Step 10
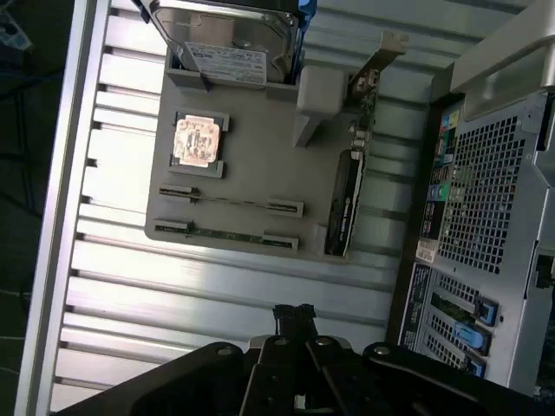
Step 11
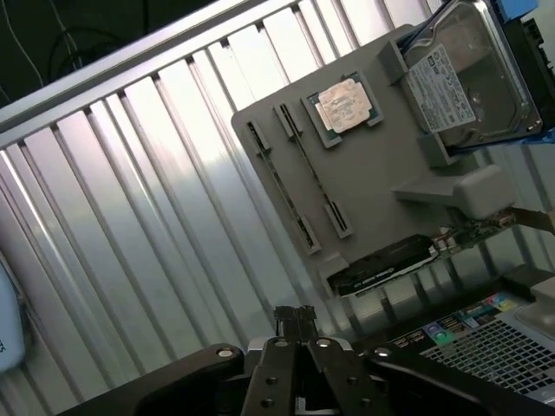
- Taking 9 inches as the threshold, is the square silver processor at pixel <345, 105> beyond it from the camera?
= yes
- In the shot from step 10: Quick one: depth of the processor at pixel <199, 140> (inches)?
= 13.3
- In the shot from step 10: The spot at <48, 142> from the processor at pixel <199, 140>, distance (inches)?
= 41.9
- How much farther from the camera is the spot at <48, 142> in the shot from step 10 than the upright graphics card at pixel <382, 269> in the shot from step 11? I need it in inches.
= 33.4
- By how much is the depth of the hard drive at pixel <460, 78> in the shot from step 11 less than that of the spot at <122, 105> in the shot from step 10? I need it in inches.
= 4.5
